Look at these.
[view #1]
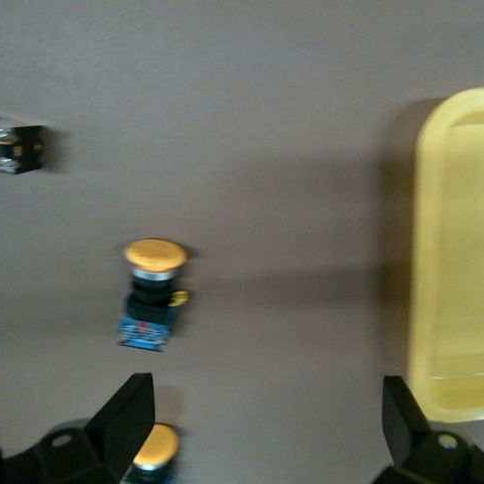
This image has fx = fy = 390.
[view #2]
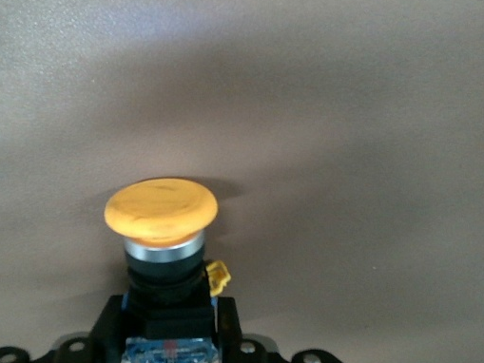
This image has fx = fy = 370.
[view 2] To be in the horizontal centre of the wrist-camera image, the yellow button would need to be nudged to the right.
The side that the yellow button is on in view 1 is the left.
